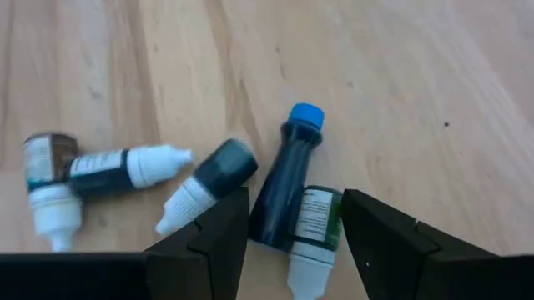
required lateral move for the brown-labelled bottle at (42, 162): left
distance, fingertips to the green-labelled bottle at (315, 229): 0.6 inches
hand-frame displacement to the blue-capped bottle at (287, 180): left: 0.1 inches; up: 0.3 inches; back: 0.0 inches
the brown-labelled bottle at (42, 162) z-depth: 4.3 inches
